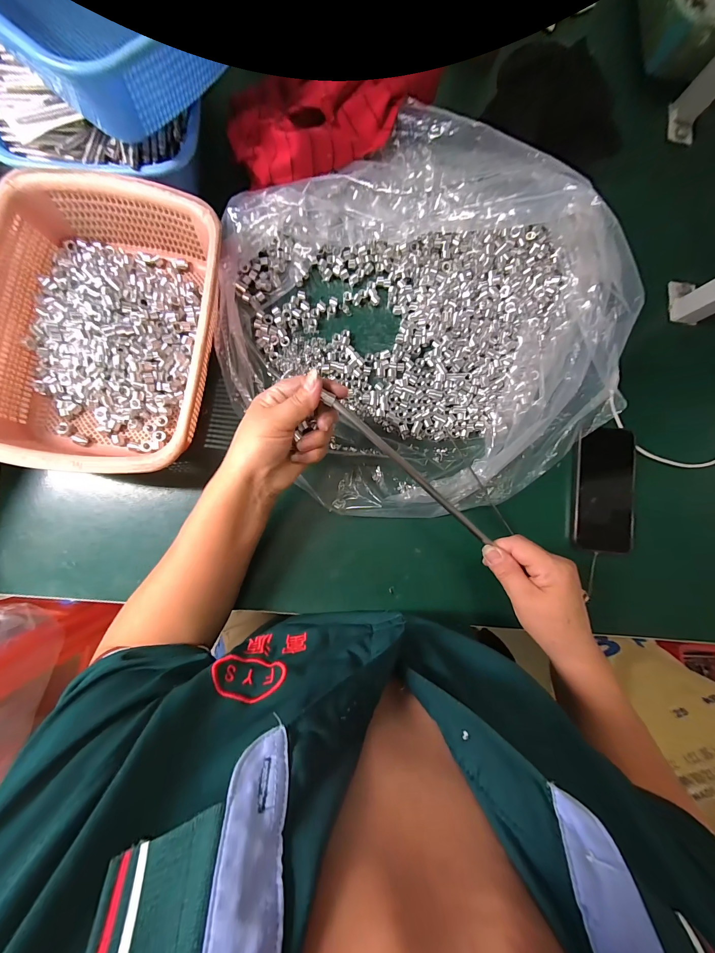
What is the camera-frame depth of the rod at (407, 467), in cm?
30.6
